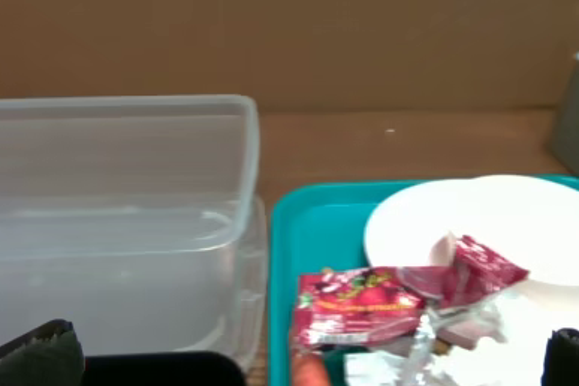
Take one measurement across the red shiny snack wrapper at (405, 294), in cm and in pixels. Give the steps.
Actual span ≈ 12.7 cm
Endpoints: (294, 321), (518, 267)
Span in pixels = √((518 − 294)² + (321 − 267)²) = 230 px
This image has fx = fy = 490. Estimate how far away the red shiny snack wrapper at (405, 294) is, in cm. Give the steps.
Distance = focal length × actual span ÷ span in pixels = 490 × 12.7 ÷ 230 = 27.1 cm
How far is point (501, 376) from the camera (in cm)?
21.4
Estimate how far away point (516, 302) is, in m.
0.241
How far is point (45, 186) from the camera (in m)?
0.411
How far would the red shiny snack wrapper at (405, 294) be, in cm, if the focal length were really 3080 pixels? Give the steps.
Distance = focal length × actual span ÷ span in pixels = 3080 × 12.7 ÷ 230 = 170.1 cm
